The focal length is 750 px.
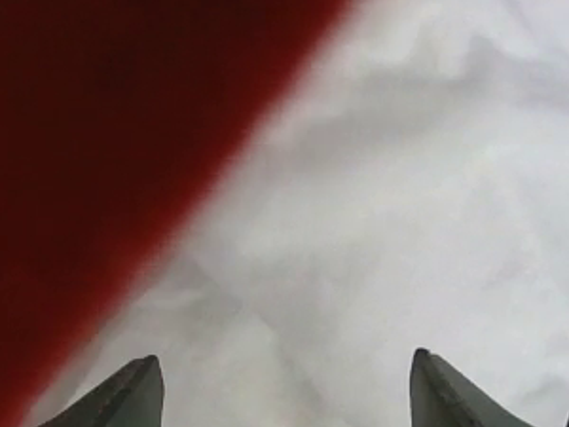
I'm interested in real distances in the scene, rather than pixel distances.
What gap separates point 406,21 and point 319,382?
11.4cm

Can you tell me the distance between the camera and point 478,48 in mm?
248

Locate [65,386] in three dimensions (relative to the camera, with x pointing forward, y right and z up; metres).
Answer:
(0.184, -0.055, -0.044)

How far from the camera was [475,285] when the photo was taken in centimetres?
24.6

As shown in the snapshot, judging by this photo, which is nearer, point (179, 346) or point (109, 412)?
point (109, 412)

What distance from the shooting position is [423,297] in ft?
0.78

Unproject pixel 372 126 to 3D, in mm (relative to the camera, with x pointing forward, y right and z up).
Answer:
(229, 27, 26)

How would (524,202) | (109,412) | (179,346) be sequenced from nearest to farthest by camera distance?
(109,412), (179,346), (524,202)

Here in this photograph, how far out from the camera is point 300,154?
0.22m

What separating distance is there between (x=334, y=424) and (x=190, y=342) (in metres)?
0.05

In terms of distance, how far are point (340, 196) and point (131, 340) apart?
7.4cm

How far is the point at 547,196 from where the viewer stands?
260 millimetres

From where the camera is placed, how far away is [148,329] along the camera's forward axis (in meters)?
0.20

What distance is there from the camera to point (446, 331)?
0.24 metres

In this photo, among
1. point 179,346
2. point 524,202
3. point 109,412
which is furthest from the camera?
point 524,202

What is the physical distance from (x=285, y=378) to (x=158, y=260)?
0.169 ft

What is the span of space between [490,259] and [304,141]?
0.08m

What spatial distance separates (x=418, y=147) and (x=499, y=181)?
3.5 centimetres

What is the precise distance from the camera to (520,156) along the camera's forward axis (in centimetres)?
25.5

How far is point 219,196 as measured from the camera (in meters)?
0.20

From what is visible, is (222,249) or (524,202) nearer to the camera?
(222,249)

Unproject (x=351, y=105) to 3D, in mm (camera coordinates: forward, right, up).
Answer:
(226, 20, 32)
